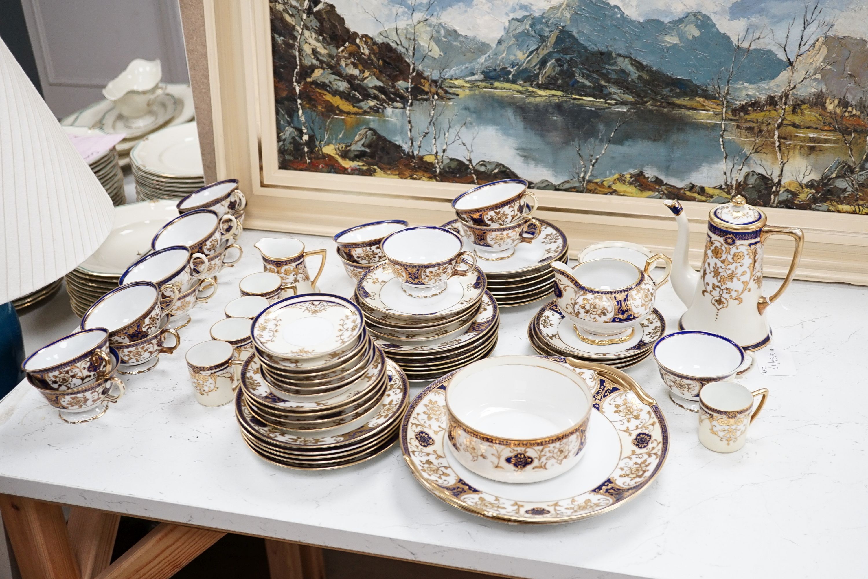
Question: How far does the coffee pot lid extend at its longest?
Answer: 0.06m

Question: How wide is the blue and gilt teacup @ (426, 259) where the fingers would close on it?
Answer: 0.09m

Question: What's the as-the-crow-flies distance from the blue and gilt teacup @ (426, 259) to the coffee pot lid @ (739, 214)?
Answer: 0.40m

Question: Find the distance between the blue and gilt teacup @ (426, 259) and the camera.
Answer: 1.42m

